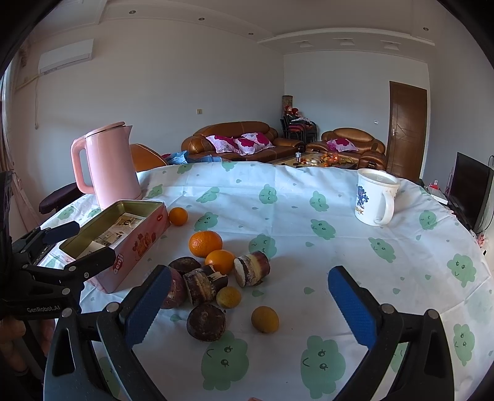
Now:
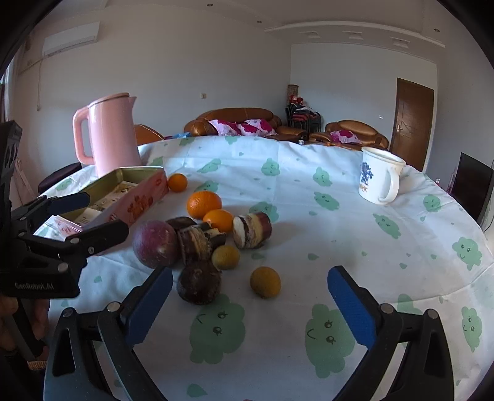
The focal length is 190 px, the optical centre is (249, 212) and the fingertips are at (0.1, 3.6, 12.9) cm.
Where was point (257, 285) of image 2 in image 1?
[258, 322]
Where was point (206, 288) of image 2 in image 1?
[212, 329]
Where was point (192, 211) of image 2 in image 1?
[194, 251]
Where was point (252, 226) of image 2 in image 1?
[251, 267]
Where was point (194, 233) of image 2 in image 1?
[198, 277]
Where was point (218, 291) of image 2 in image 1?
[224, 330]
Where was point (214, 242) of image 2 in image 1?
[217, 284]
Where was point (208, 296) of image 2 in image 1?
[215, 335]
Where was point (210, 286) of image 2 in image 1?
[216, 327]
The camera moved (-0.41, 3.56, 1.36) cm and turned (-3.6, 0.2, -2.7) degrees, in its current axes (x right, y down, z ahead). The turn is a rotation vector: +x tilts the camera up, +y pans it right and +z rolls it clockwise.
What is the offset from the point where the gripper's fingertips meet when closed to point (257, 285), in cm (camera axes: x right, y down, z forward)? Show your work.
Match in image 1: (258, 322)
Lens distortion: too large to triangulate
Depth by eye ≈ 15.6 cm
Right of the camera ≈ 0.7 cm
Down from the camera ≈ 6.3 cm
Offset = (right, down, depth) - fingertips = (0.7, 6.3, 15.6) - (0.1, 3.6, 12.9) = (0.6, 2.7, 2.7) cm
Between the fingers? no
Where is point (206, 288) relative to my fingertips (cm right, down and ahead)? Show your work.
Match in image 1: (212, 329)
Lens distortion: too large to triangulate
Depth by eye ≈ 14.4 cm
Right of the camera ≈ -3.5 cm
Down from the camera ≈ 6.2 cm
Offset = (right, down, depth) - fingertips = (-3.5, 6.2, 14.4) - (0.1, 3.6, 12.9) = (-3.6, 2.6, 1.5) cm
Between the fingers? no
